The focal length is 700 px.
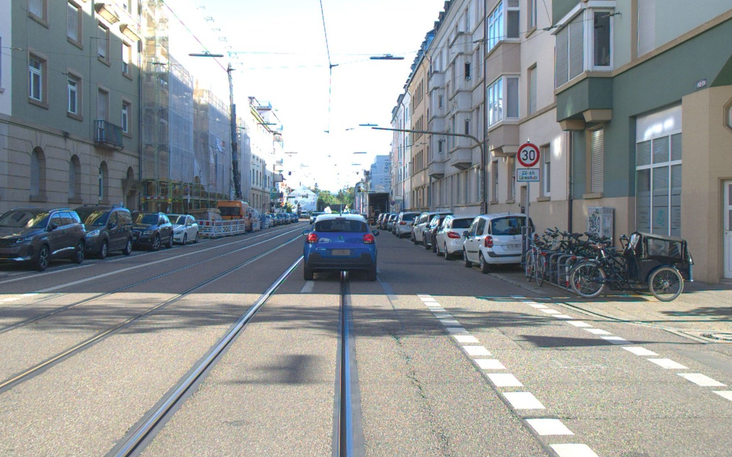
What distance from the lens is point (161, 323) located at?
9572 millimetres

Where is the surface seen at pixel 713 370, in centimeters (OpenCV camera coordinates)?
(335, 131, 687)

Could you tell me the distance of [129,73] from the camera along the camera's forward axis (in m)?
40.4

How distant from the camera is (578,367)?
700cm

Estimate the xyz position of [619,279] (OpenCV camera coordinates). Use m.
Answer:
(4.71, 0.90, 13.19)

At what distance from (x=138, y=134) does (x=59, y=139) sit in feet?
39.1

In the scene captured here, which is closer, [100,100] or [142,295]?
[142,295]

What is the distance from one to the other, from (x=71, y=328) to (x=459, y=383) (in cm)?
544

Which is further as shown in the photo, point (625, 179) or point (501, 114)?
point (501, 114)

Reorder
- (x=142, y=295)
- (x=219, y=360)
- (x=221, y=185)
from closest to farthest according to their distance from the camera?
(x=219, y=360) → (x=142, y=295) → (x=221, y=185)

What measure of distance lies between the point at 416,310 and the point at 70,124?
2523cm

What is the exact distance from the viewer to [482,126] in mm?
39383

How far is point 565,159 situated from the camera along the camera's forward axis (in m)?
24.8

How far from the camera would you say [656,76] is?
57.5 feet

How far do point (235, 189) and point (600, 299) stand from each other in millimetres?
57232

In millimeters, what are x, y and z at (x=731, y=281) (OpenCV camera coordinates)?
(7540, 1036, 14638)

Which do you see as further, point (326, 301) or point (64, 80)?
point (64, 80)

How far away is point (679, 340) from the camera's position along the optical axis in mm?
8436

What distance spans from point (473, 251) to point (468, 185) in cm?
2446

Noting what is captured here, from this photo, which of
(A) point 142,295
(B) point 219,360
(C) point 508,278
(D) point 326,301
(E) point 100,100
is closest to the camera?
(B) point 219,360

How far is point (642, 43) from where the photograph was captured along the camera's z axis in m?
18.8

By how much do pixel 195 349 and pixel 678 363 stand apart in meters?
5.10

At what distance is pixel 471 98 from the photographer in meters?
42.5
